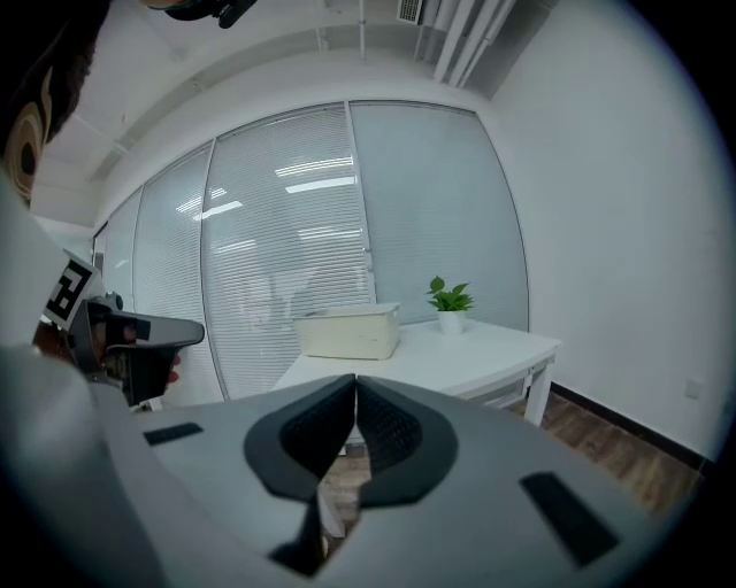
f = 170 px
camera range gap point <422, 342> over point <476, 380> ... 27.9 centimetres.
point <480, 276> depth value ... 92.0 centimetres.
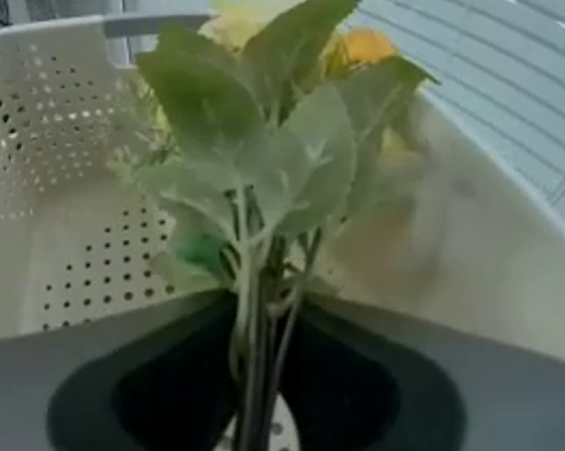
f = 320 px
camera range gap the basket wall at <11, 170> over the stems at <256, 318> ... 8.7 centimetres.
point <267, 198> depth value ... 9.4 centimetres.
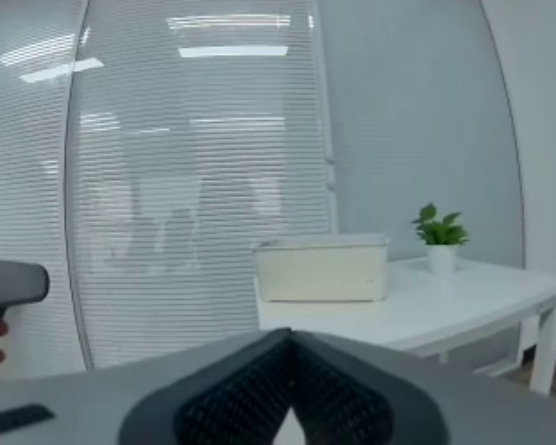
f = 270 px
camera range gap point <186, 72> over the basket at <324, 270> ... 34.4 centimetres.
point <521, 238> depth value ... 111.0 centimetres.
